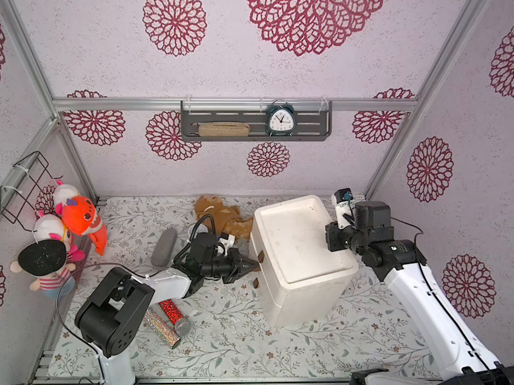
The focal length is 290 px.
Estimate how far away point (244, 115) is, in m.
0.961
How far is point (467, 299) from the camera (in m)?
0.797
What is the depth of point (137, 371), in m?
0.809
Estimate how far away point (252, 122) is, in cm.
92.3
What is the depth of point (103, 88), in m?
0.919
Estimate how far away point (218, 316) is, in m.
0.911
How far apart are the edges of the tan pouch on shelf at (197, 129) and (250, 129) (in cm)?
16.6
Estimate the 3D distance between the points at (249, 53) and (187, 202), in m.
0.601
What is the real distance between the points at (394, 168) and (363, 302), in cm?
54.6
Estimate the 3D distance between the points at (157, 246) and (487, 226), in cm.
96.3
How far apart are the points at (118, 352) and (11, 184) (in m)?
0.555
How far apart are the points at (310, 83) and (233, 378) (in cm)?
91.8
